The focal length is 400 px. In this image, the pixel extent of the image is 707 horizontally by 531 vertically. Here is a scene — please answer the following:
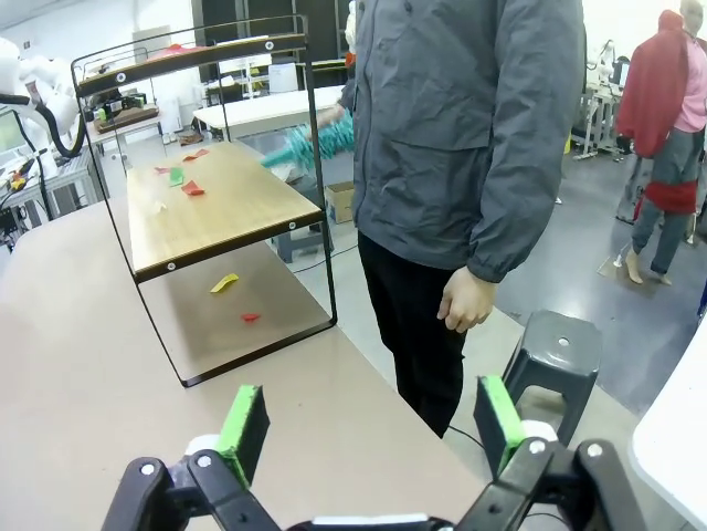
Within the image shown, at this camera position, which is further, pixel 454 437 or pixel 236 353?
pixel 454 437

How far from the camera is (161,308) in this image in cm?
55.4

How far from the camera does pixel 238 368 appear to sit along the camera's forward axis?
45.4cm

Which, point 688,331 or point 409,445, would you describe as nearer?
point 409,445

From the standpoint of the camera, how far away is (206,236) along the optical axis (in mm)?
387

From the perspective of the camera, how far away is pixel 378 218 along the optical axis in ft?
2.278

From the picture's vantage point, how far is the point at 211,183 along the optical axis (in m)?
0.514

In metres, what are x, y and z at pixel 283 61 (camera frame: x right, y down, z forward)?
(-0.897, -2.741, 4.518)

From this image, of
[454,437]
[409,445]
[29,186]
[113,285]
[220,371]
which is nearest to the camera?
[409,445]

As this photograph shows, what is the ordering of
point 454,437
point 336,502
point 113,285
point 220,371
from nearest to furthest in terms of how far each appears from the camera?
1. point 336,502
2. point 220,371
3. point 113,285
4. point 454,437

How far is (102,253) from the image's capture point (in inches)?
27.78

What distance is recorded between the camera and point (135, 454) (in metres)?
0.348

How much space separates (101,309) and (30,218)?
201.9 centimetres

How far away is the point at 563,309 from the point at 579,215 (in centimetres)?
122.3

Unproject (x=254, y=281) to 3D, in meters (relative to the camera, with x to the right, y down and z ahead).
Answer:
(-0.154, 0.008, 0.606)

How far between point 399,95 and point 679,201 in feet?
6.180

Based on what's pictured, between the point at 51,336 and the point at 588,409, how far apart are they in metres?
1.604

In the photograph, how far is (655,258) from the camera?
177.7 centimetres

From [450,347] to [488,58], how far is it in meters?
0.559

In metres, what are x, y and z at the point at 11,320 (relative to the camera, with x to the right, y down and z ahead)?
(-0.627, 0.080, 0.532)

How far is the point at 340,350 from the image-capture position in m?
0.476

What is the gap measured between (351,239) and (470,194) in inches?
73.42

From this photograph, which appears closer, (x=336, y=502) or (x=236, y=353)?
(x=336, y=502)
